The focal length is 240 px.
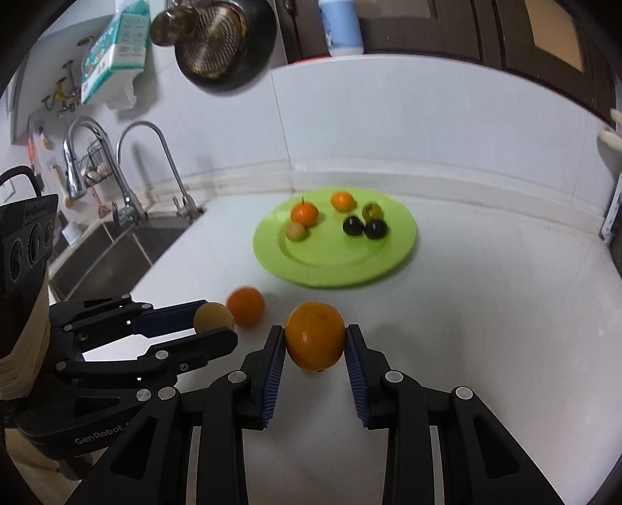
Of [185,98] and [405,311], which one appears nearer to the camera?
[405,311]

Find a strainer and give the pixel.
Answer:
(221,35)

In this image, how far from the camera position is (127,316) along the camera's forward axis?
0.378 ft

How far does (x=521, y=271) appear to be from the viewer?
8.81 inches

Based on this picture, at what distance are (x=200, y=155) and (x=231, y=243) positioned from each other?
0.941 ft

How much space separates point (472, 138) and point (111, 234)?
974mm

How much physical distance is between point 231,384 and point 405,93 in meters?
0.400

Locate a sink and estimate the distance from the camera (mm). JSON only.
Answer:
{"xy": [128, 237], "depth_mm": 555}

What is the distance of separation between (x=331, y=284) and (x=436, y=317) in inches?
4.38

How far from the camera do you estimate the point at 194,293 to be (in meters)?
0.286

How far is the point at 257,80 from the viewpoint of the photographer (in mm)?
319

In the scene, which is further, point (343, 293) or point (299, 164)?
point (299, 164)

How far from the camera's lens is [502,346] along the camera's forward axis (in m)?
0.168

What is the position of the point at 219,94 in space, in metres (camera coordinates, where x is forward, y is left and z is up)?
(0.350, 0.186, 0.336)

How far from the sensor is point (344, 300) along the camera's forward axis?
0.802 feet

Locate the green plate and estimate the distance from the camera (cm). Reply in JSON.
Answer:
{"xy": [331, 260], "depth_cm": 28.6}

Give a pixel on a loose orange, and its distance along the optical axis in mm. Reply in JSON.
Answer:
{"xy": [245, 310], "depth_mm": 218}

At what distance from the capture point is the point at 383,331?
0.692 ft

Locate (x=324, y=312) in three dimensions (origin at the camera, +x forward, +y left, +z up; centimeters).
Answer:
(10.8, -0.4, -2.1)

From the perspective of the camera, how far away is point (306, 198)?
1.255 ft

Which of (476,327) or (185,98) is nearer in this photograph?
(476,327)
